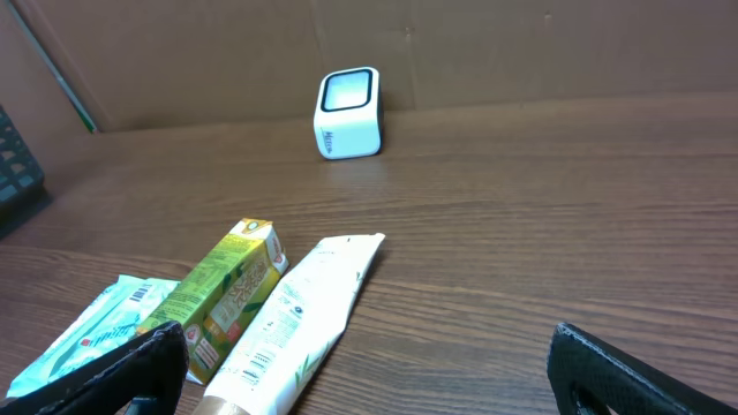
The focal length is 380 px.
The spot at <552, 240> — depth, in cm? Roughly 33.3cm from the viewpoint.
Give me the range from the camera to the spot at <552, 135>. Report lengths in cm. 47.6cm, roughly.
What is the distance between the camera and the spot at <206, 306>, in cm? Close to 27.9cm.
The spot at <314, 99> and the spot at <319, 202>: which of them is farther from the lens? That's the spot at <314, 99>.
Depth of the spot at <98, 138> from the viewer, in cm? Depth: 87.9cm.
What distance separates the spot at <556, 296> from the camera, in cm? 28.5cm, roughly.
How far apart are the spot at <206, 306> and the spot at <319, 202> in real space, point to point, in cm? About 20.7cm.
